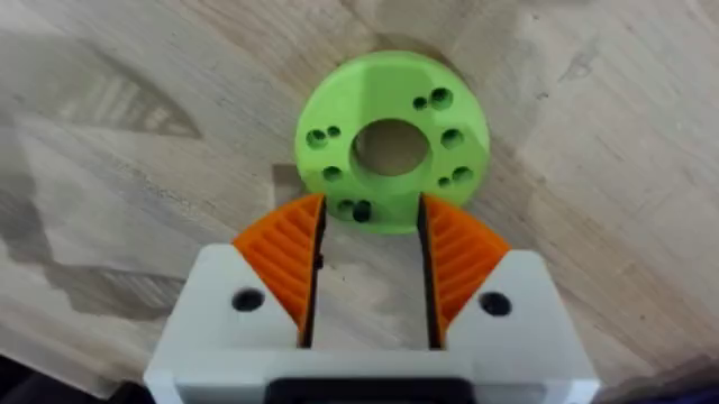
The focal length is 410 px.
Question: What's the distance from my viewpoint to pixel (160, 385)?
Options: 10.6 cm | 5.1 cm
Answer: 10.6 cm

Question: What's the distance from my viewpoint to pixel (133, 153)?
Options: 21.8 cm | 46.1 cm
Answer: 21.8 cm

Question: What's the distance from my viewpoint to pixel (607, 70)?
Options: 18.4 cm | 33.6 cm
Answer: 18.4 cm

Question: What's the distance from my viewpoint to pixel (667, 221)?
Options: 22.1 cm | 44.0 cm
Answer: 22.1 cm

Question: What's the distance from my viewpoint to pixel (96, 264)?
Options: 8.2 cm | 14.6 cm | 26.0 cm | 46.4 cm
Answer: 26.0 cm

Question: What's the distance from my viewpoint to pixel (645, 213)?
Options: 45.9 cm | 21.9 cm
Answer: 21.9 cm

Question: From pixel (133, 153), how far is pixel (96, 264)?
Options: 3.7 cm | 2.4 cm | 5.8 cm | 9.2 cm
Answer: 9.2 cm

